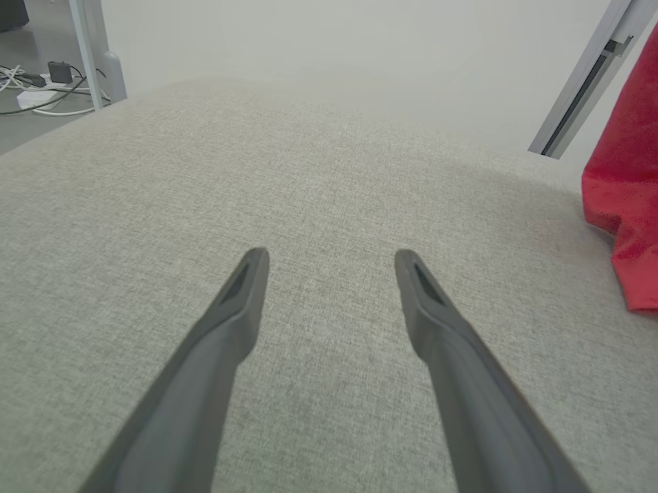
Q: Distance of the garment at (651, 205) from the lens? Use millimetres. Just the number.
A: 223
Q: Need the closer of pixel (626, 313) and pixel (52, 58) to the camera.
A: pixel (626, 313)
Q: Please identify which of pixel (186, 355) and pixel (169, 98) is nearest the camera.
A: pixel (186, 355)
